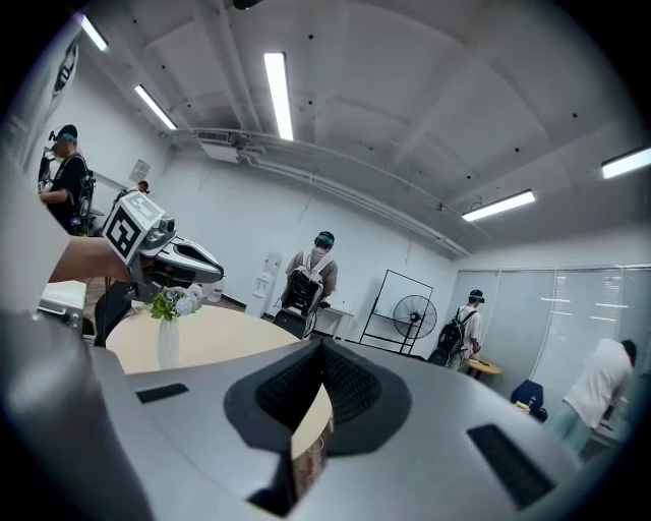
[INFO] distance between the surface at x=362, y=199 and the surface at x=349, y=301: 193 cm
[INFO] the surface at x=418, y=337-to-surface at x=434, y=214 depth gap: 60 cm
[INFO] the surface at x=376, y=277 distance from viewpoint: 302 cm
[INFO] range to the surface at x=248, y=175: 289 cm
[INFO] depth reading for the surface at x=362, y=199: 257 cm
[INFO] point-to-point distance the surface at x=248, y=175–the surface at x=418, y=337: 466 cm
